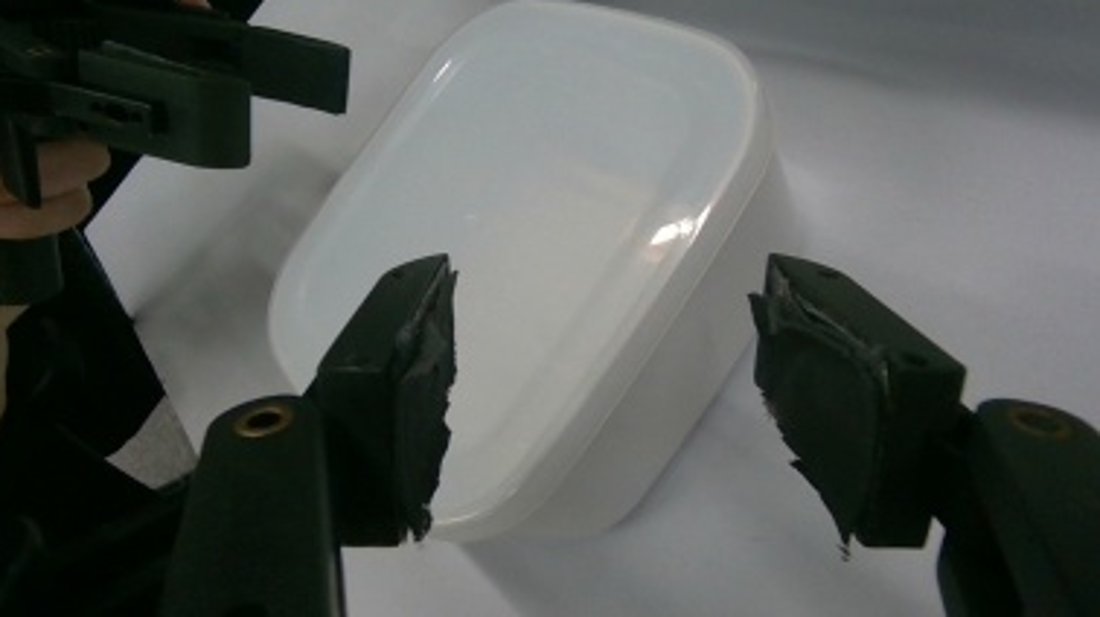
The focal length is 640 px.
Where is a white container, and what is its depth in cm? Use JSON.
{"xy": [563, 161], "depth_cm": 14.7}
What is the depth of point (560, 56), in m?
0.16
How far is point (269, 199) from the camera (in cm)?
33.0
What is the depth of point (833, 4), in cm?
20.2
